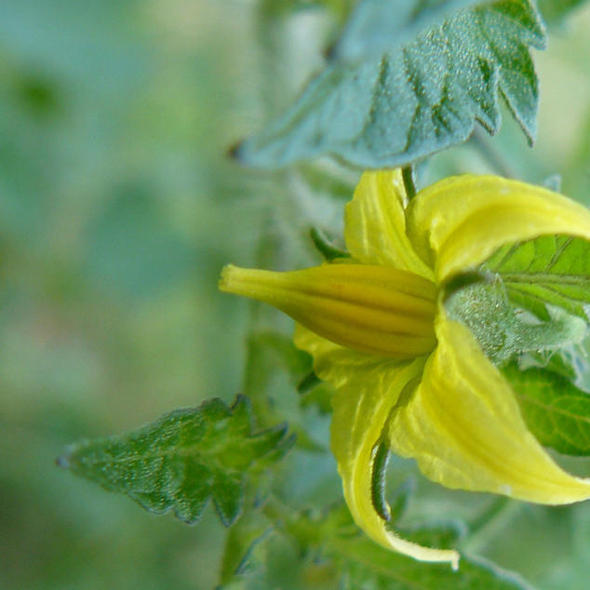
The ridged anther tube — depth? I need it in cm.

6.2 centimeters

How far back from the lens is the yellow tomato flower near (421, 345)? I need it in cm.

6.2 centimeters

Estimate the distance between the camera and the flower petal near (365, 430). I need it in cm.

6.3 centimeters

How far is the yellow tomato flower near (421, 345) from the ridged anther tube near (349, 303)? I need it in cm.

0.4 centimeters

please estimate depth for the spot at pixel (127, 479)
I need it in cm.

6.5 centimeters

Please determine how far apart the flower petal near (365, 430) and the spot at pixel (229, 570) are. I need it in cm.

1.3 centimeters

